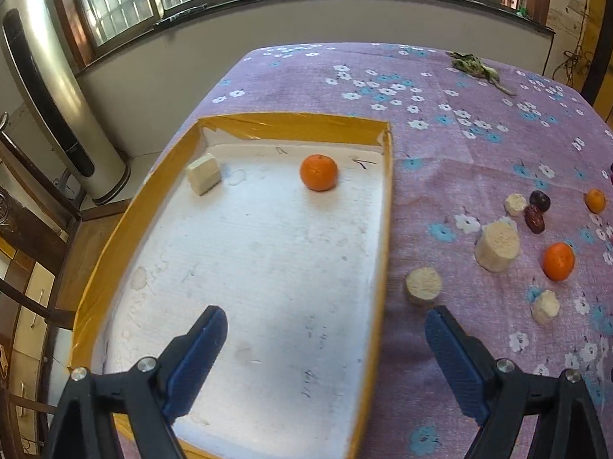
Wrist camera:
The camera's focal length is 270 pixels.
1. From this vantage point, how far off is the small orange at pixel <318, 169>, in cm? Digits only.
24
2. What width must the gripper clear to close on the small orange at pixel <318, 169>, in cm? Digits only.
3
